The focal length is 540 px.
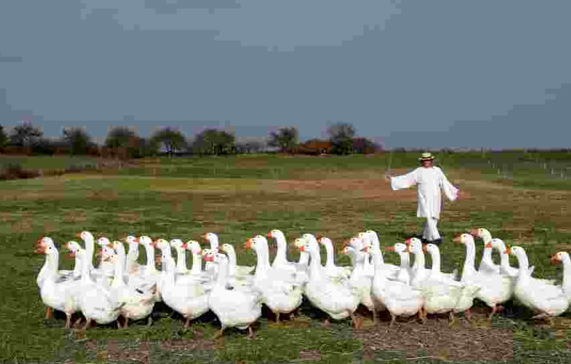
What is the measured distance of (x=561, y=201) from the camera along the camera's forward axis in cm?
2728

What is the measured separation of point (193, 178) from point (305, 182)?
1146cm

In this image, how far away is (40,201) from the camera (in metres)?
27.7

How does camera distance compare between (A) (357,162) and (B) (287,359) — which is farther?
(A) (357,162)

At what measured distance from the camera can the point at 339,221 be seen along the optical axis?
19779 mm

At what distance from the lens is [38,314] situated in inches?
326

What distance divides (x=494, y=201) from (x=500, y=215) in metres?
6.97

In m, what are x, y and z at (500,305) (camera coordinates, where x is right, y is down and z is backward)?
(3.37, 1.93, -8.39)

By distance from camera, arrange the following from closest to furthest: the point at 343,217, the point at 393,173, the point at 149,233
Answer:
the point at 149,233, the point at 343,217, the point at 393,173

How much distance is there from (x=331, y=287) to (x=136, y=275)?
10.9 feet

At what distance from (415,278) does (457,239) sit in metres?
1.47

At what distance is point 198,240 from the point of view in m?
15.6

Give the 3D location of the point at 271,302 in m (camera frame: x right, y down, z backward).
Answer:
(-0.19, 1.65, -7.43)

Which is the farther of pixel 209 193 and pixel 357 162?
pixel 357 162

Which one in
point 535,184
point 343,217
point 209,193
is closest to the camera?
point 343,217

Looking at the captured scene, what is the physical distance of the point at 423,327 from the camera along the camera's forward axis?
292 inches

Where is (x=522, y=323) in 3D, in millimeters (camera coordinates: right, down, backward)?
(3304, 1966, -7465)

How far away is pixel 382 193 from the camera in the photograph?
36.0 metres

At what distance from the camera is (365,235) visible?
9.28 metres

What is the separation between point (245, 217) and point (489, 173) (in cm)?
4399

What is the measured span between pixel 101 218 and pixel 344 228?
30.8ft

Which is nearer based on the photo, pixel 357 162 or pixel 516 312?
pixel 516 312

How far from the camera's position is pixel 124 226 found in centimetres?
1841
